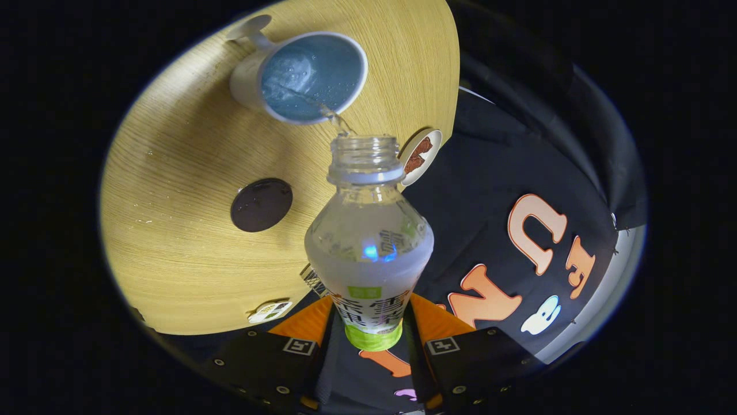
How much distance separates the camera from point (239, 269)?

Close to 29.1 cm.

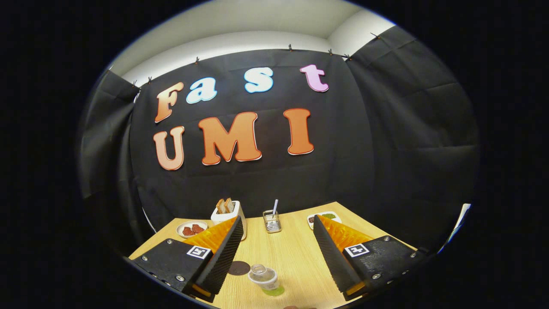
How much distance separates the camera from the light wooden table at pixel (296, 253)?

Close to 37.0 cm.

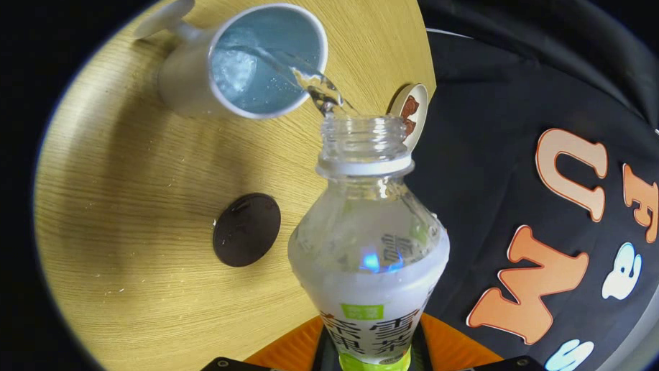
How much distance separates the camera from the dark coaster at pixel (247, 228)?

Close to 25.8 cm.

